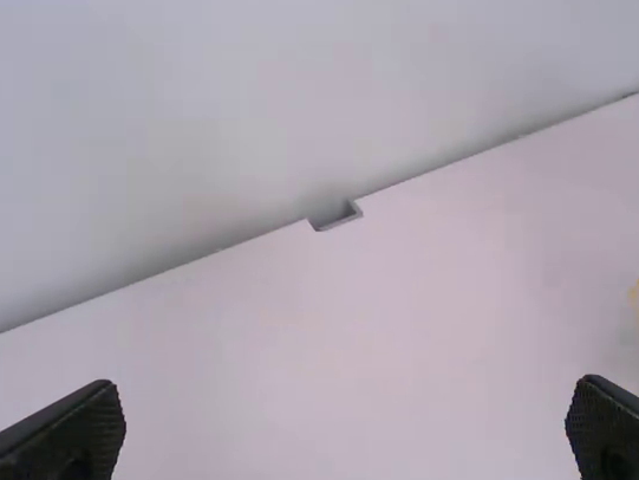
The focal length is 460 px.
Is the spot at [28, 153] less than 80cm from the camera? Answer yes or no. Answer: Yes
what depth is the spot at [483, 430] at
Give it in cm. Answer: 38.4
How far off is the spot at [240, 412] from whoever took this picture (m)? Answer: 0.414
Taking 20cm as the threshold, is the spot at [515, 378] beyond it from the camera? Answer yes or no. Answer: Yes
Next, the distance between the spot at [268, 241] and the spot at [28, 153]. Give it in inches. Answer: 10.0
